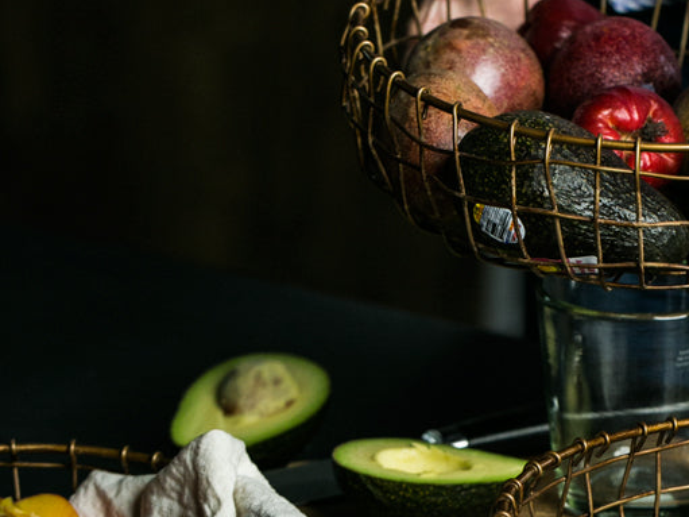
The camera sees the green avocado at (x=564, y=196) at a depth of 103.7 cm.
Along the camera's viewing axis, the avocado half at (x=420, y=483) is 114.3 cm out.
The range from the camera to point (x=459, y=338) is 155.6 cm.
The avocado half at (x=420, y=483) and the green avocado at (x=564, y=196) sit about 18.8 cm from each other.
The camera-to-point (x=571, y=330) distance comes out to 120.6 cm.
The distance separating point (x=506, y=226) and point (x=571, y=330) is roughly 15.5 cm.
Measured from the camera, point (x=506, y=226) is 106.1 cm away.
